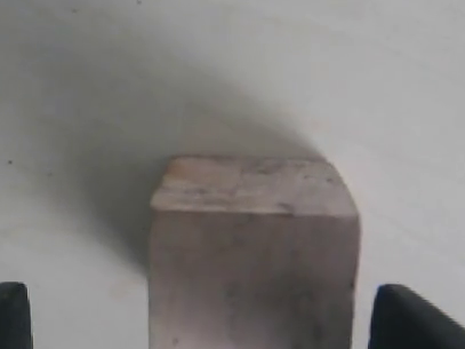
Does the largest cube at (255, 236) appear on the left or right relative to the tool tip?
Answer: right
